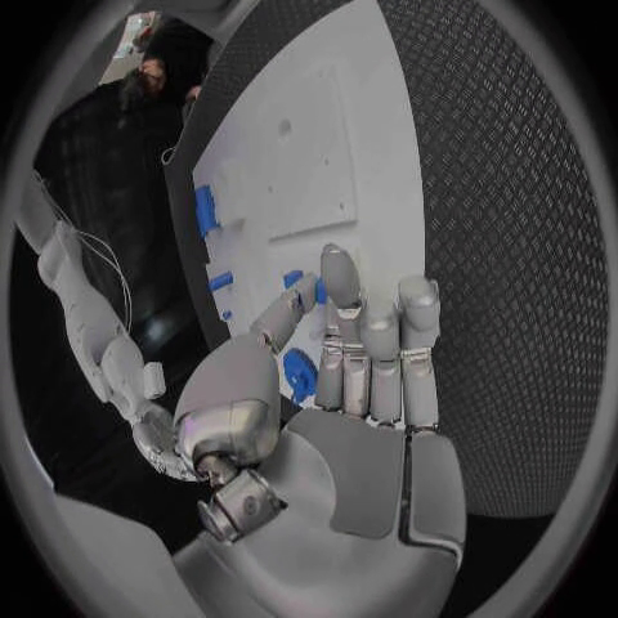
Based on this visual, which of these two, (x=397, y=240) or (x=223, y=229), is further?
(x=223, y=229)

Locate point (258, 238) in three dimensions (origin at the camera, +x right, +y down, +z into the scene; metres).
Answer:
(-0.065, -0.070, 0.202)

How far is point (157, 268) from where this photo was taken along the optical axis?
1.515ft

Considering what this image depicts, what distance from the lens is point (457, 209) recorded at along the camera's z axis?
8.4 cm

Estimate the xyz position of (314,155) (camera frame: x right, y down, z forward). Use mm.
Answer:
(3, -102, 121)

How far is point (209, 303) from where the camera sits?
16.27 inches

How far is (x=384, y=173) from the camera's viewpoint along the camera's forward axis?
104 millimetres

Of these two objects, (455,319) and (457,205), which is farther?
(455,319)

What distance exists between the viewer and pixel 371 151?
0.10 metres

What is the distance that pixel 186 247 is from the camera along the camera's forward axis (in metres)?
0.43

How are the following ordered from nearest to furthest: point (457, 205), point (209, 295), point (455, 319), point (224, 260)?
point (457, 205)
point (455, 319)
point (224, 260)
point (209, 295)

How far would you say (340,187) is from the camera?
0.12 m

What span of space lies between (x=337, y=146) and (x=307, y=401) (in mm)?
263

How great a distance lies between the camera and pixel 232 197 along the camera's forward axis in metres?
0.20

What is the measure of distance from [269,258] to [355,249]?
0.11 meters

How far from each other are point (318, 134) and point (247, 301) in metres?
0.21

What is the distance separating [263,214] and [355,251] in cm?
11.1

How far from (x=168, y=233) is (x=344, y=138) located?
25.53 inches

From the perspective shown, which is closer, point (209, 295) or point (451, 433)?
point (451, 433)

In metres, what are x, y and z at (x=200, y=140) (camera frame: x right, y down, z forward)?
(-0.211, -0.259, 0.231)

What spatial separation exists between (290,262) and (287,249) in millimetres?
11

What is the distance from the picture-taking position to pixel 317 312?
18.2 centimetres

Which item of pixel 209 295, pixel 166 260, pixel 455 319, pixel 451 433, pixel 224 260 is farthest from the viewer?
pixel 166 260
